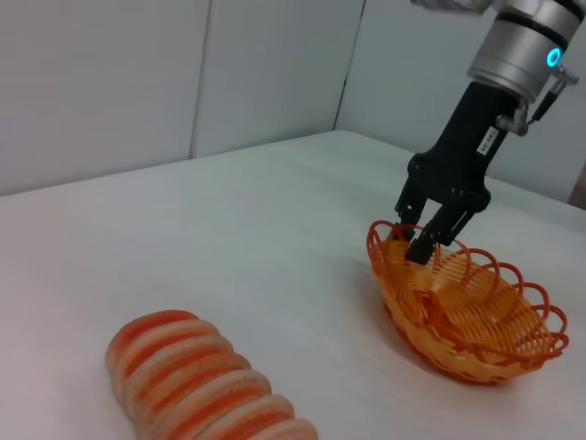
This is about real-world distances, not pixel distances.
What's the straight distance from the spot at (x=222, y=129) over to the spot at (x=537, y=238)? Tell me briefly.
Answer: Looks like 380 mm.
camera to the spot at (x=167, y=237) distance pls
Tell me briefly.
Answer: Estimated at 450 mm.
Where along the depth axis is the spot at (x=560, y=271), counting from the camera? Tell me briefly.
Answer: Approximately 551 mm.
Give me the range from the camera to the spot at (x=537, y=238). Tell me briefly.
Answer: About 625 mm.
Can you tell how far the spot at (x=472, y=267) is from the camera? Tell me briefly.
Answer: The spot at (x=472, y=267) sits about 431 mm away.
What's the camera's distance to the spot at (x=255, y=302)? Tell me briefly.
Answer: It's roughly 390 mm from the lens.
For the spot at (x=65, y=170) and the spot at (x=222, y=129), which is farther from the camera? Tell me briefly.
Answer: It's the spot at (x=222, y=129).
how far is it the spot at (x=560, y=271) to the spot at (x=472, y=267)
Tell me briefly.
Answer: Best guess: 174 mm.
